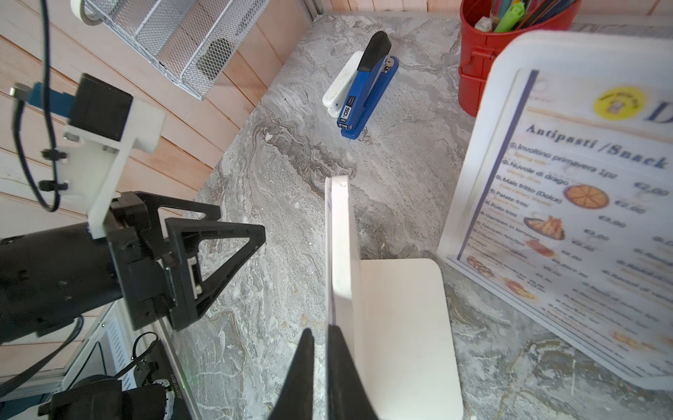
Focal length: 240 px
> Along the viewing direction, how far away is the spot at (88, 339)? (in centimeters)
roughly 55.6 centimeters
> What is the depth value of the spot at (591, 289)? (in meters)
roughly 0.157 meters
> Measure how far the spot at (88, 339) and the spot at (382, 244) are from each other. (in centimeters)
roughly 72.2 centimeters
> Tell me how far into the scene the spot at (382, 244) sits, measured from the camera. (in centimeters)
roughly 31.7 centimeters
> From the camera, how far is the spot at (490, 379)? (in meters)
roughly 0.227 meters
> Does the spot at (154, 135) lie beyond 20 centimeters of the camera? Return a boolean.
false
